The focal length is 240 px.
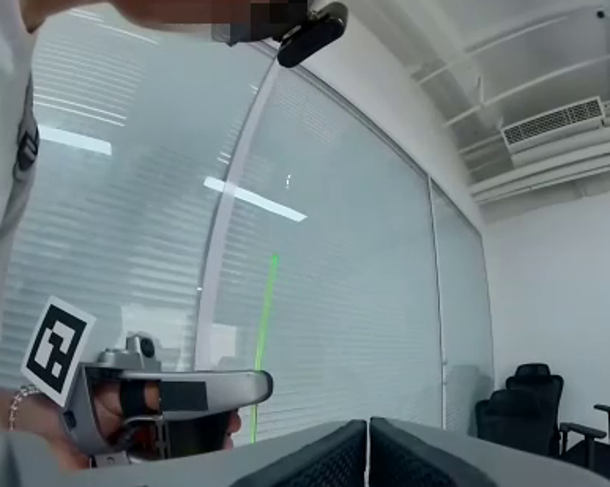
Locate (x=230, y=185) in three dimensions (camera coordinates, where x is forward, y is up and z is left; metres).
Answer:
(0.661, 0.156, 0.197)

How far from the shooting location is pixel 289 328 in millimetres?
621

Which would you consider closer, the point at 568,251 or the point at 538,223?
the point at 568,251

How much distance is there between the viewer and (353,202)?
0.938m

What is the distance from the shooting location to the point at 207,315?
0.517 m

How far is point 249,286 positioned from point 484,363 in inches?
69.74

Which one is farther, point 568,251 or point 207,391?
point 568,251

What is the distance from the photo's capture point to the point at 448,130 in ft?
6.864

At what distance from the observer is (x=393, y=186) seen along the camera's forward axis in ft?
3.780

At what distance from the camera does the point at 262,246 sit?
2.176ft

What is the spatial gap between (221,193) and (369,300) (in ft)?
1.909

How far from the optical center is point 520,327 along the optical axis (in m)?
1.443

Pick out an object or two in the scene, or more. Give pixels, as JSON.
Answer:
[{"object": "slit", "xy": [368, 426]}]

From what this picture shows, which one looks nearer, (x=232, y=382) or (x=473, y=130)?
(x=232, y=382)

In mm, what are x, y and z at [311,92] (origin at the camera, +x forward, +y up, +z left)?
(1013, 658, 1)

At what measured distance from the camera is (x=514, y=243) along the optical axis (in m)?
1.776

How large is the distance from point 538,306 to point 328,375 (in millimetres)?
2095

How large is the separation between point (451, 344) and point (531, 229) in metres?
1.689
